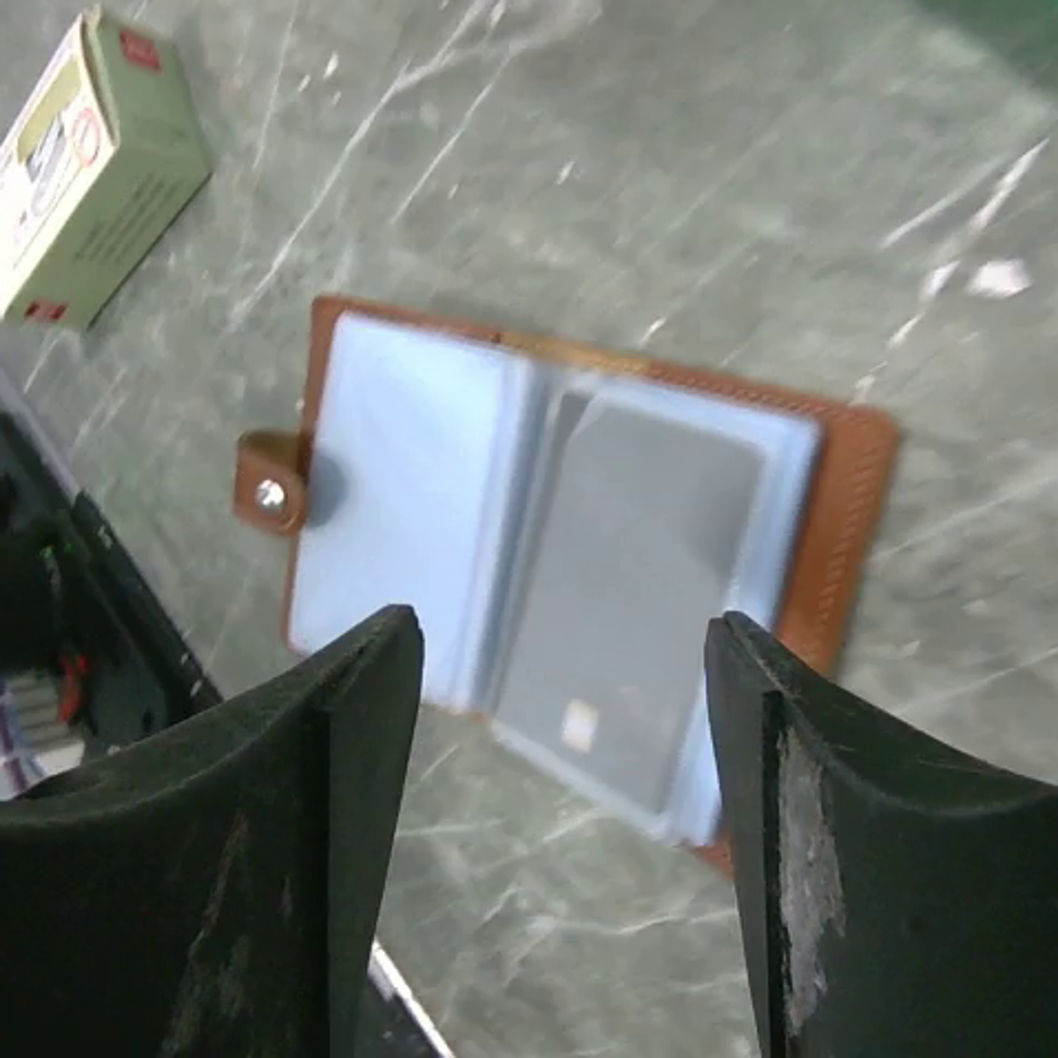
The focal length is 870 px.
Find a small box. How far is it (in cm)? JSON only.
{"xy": [100, 160], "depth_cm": 28.0}
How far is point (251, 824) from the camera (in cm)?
6.9
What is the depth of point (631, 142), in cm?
20.0
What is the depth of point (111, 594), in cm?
35.1
